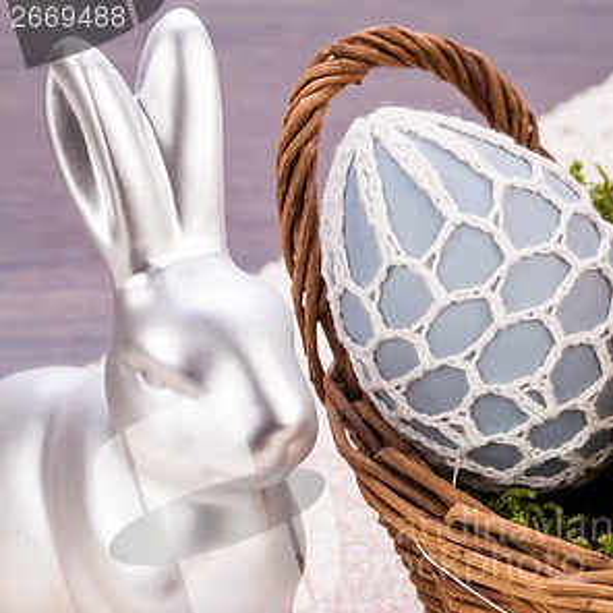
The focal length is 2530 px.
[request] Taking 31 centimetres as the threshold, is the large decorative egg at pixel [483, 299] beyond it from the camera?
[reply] yes
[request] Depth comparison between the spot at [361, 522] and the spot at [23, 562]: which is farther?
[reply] spot at [361, 522]
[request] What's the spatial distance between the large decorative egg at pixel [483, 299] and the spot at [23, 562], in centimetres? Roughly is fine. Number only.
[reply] 11
